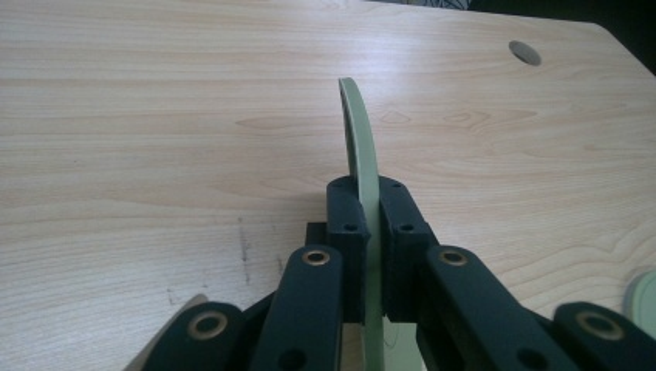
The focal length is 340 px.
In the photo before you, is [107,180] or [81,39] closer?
[107,180]

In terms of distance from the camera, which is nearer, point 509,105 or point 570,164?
point 570,164

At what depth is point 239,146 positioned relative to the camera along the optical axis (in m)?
0.25

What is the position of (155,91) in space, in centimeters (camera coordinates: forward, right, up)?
(25.3, -13.1, 7.1)

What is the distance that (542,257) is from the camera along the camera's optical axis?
0.883ft

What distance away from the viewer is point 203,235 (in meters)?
0.21

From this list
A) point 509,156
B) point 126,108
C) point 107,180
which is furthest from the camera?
point 509,156

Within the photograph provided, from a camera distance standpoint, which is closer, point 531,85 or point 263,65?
point 263,65

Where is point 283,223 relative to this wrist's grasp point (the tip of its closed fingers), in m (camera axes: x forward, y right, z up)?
(0.112, -0.039, -0.018)

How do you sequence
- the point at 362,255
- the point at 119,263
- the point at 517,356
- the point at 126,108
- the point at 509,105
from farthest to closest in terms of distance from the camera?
the point at 509,105, the point at 126,108, the point at 119,263, the point at 362,255, the point at 517,356

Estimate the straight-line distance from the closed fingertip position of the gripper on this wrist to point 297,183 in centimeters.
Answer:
13.5

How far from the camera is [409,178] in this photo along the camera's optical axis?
10.84 inches

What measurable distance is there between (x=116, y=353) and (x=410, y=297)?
0.16 meters

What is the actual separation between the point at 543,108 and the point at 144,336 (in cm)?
43.7

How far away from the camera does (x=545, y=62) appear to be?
17.57 inches

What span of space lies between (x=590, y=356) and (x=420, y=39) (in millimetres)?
401

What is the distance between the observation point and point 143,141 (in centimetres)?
22.9

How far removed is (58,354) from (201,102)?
179mm

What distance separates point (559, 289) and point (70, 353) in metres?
0.32

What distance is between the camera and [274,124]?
268 mm

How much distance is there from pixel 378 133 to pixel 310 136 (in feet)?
0.20

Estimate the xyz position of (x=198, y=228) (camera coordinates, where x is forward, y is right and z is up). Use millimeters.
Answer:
(208, -81, -26)

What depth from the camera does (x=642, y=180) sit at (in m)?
0.36

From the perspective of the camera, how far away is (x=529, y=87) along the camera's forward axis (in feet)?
1.32

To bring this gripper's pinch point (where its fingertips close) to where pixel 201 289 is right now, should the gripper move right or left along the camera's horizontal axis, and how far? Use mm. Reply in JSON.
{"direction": "left", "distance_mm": 81}

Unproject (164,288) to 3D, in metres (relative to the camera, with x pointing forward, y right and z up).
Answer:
(0.186, -0.091, -0.057)

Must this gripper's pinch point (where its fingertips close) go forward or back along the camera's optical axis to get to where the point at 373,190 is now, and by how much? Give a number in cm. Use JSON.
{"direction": "back", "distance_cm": 1.9}
